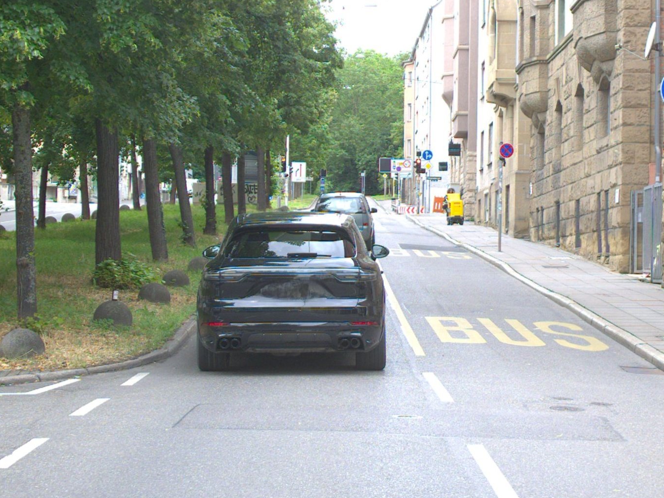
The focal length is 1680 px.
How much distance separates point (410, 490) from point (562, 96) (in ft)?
135

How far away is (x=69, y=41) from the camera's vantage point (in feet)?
61.2

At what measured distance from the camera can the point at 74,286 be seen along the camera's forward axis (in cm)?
2594

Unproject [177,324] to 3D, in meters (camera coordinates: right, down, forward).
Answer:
(-1.97, 0.96, 21.47)

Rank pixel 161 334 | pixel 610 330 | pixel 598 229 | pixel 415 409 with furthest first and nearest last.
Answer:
1. pixel 598 229
2. pixel 610 330
3. pixel 161 334
4. pixel 415 409

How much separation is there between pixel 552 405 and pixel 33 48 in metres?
6.38

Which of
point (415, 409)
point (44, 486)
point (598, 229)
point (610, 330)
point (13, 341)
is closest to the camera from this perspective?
point (44, 486)

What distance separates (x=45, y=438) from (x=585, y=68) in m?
35.3

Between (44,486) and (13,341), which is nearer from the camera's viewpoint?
(44,486)

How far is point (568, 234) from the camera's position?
48473 mm

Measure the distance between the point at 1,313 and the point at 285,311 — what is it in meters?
5.30

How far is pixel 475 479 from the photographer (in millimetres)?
10332

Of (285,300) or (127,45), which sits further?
(127,45)

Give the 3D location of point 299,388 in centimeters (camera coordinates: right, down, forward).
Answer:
(-31, 131, 1589)

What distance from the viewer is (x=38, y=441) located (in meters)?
11.8

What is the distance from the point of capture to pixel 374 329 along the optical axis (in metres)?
16.6

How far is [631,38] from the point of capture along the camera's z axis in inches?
1483

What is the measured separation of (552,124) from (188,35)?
1316 inches

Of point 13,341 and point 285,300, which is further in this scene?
point 13,341

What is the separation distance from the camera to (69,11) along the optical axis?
18.8m

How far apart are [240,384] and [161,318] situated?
5.81 m

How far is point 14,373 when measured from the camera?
1725 cm

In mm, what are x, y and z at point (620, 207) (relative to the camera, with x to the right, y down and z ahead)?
(6776, -977, 39299)
